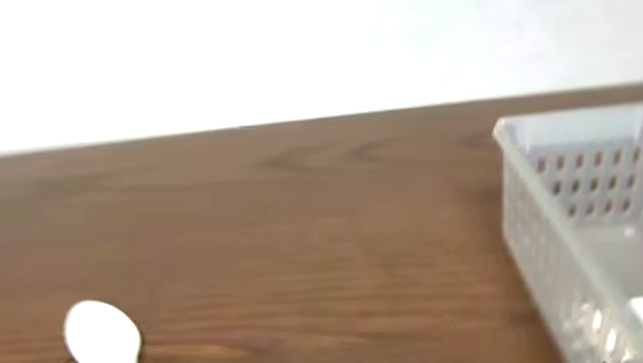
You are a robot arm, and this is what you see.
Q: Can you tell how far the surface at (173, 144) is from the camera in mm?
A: 585 mm.
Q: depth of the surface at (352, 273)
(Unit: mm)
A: 360 mm.
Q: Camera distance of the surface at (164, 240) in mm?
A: 421 mm.
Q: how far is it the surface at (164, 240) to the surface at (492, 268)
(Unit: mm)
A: 251 mm.
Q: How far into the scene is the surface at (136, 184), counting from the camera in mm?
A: 510 mm.
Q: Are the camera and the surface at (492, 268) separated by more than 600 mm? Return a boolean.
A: False
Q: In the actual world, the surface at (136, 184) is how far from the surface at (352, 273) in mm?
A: 256 mm.
